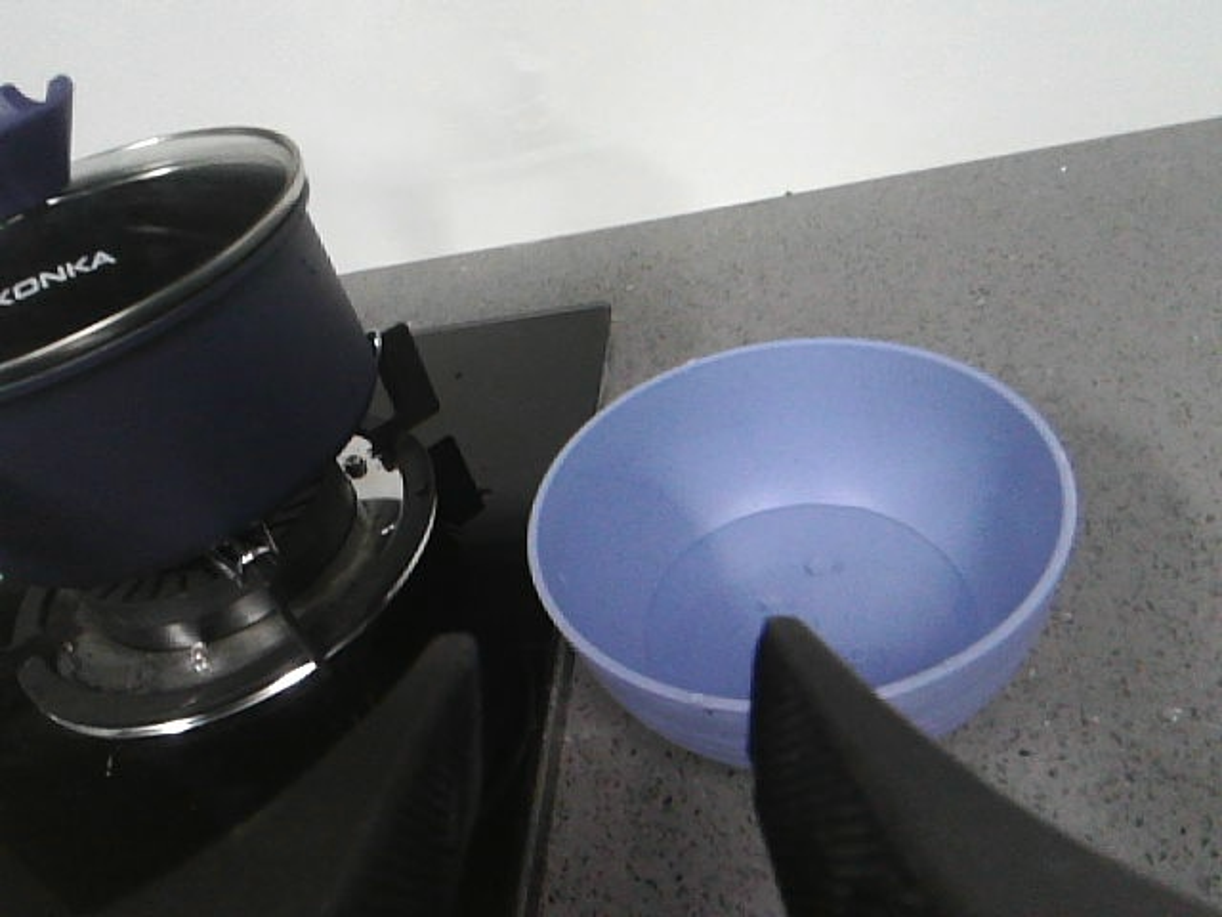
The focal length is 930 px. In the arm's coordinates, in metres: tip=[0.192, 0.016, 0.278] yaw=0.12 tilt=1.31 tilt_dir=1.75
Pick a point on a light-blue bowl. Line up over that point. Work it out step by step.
Light-blue bowl: at (863, 488)
Where the gripper would land: below the image
Gap right in the image ≈ 0.059 m
Gap up in the image ≈ 0.173 m
Image right, in the arm's axes = (cos(yaw), sin(yaw)) = (cos(0.12), sin(0.12)) = (0.993, 0.120)
Image up, in the arm's axes = (-sin(yaw), cos(yaw)) = (-0.120, 0.993)
Move = gap right * image right + gap up * image up = 0.059 * (0.993, 0.120) + 0.173 * (-0.120, 0.993) = (0.038, 0.179) m
Goal = tip + move = (0.192, 0.016) + (0.038, 0.179) = (0.230, 0.195) m
Distance to move = sqrt(0.038^2 + 0.179^2) = 0.183 m
Lined up before moving (within 0.02 m)? 0.183 >= 0.02, so no
